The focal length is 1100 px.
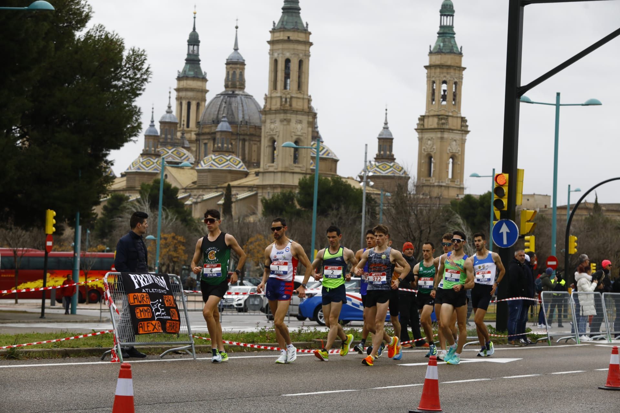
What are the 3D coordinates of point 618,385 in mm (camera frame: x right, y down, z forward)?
(3457, 2004, 12297)

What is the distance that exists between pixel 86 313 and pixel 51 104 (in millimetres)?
7883

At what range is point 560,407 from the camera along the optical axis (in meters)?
10.6

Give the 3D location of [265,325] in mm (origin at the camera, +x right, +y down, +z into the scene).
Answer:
(-1109, 2973, 27391)

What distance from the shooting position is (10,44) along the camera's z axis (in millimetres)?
25703

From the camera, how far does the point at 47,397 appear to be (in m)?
10.0

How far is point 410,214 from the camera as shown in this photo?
54.5 metres

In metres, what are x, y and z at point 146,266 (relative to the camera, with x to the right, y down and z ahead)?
(-2.13, 0.79, 14.31)

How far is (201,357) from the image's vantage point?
14.6 m

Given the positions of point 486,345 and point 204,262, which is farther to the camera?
point 486,345

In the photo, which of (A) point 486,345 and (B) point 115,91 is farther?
(B) point 115,91

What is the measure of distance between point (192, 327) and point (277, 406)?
1529cm

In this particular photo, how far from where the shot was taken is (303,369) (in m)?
13.5

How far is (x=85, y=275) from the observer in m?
49.8

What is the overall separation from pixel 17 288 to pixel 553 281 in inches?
1163

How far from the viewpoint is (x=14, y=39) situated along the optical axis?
84.9 feet

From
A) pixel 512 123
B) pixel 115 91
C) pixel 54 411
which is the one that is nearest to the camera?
pixel 54 411

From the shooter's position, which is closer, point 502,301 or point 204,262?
point 204,262

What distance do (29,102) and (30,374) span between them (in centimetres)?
1674

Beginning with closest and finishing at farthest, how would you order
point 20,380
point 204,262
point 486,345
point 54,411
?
point 54,411, point 20,380, point 204,262, point 486,345

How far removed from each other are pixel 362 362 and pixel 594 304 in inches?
358

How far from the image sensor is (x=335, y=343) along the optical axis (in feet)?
58.7

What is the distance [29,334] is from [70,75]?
1519 centimetres
